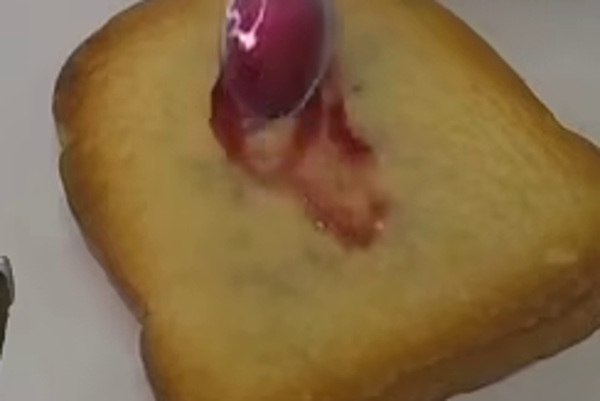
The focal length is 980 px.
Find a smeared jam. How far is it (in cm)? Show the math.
Pixel: (311, 153)
Endpoints: (255, 178), (358, 133)
Size in pixels = √((358 − 255)² + (178 − 133)²) = 112 px
Actual size ≈ 2.5 cm
Distance from the camera = focal length × actual size ÷ size in pixels = 980 × 2.5 ÷ 112 = 21.9 cm
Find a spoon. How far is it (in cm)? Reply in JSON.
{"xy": [279, 30], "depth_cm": 21.4}
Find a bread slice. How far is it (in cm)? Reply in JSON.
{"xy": [296, 345], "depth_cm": 18.3}
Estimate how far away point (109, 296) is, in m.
0.22
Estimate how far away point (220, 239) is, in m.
0.20
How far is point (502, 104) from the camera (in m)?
0.21
